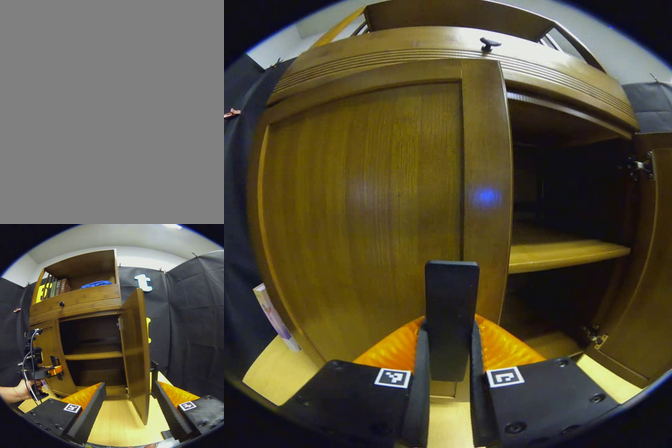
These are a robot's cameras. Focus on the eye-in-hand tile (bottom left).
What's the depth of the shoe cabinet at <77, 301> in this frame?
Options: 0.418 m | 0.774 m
0.418 m
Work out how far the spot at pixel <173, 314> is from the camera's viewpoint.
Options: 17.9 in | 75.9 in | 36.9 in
36.9 in
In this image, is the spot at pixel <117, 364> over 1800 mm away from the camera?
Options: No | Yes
No
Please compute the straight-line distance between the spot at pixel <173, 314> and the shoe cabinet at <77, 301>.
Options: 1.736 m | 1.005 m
1.005 m
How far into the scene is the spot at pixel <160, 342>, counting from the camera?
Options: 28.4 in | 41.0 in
41.0 in
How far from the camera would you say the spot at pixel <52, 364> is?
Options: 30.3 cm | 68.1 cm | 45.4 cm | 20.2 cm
45.4 cm
